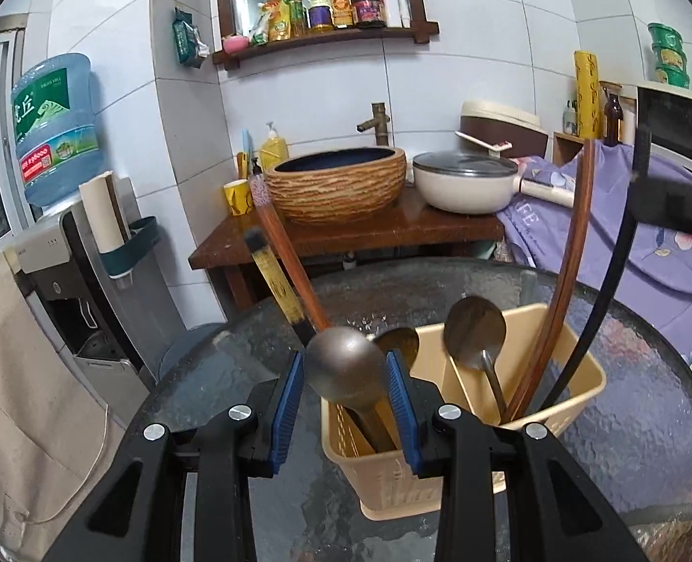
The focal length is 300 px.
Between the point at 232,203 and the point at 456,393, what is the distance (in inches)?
35.07

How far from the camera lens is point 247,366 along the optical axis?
0.36 m

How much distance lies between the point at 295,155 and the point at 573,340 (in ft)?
3.40

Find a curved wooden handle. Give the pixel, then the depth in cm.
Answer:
(573, 256), 13.3 cm

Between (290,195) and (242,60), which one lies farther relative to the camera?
(242,60)

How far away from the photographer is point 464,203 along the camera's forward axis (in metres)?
0.63

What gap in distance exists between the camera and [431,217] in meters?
0.69

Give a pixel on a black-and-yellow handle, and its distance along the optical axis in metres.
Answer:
(275, 280), 0.112 metres

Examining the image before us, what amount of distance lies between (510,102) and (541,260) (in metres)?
0.70

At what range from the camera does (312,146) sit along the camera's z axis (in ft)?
3.19

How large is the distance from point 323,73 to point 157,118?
1.882 feet

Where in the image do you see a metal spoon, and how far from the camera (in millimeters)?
(345, 370), 114 millimeters

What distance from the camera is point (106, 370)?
0.62 m

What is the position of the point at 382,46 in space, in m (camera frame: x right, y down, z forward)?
(0.125, -0.803, 0.770)

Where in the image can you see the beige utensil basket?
[583, 393]

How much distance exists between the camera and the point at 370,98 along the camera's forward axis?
0.88m

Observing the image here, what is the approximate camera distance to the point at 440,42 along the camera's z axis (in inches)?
29.28

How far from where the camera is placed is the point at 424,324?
15.26 inches

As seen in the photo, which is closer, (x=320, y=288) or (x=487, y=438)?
(x=487, y=438)

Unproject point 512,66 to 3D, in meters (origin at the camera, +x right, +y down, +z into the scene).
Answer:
(0.628, -0.811, 0.759)

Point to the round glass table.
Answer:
(646, 376)
